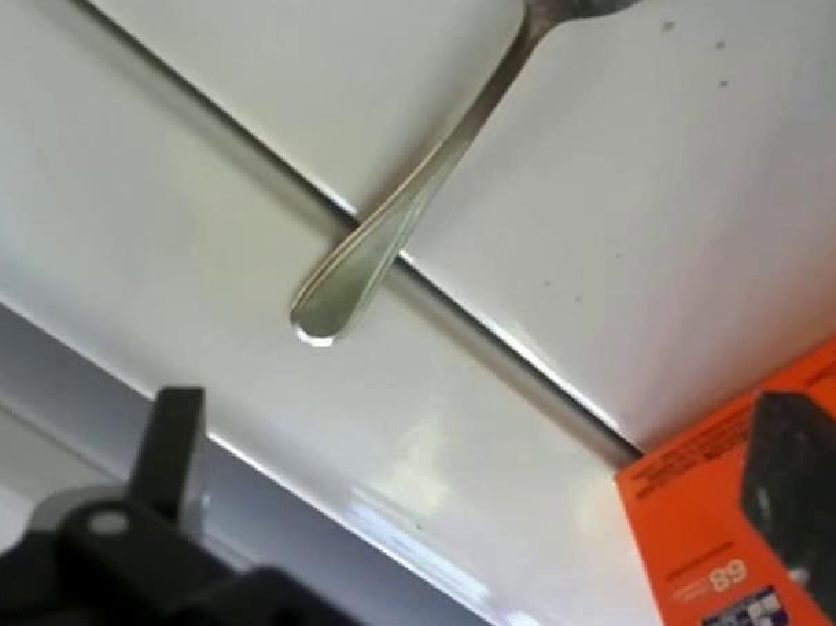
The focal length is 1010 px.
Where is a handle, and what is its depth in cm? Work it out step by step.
Pixel: (339, 286)
Edge pixels: (301, 336), (525, 61)
Size in the image = √((525 − 301)² + (336 − 61)²) = 355 px
Real size ≈ 10.1 cm
Depth = focal length × real size ÷ size in the image = 1010 × 10.1 ÷ 355 = 28.7 cm
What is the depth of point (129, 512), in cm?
11.8
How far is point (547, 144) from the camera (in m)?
0.264
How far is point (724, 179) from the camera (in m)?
0.267
